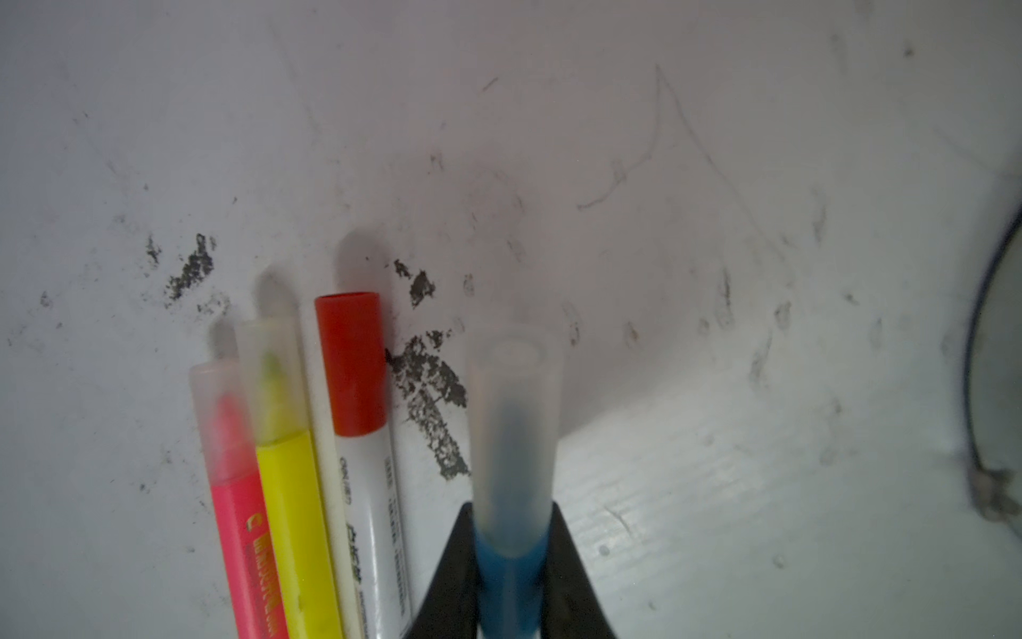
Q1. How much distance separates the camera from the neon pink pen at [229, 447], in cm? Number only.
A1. 11

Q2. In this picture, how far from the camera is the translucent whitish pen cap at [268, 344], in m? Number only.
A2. 0.11

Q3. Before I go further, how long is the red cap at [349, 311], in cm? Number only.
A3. 4

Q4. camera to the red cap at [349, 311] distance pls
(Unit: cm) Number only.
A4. 10

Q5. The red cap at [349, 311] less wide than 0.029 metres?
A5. yes

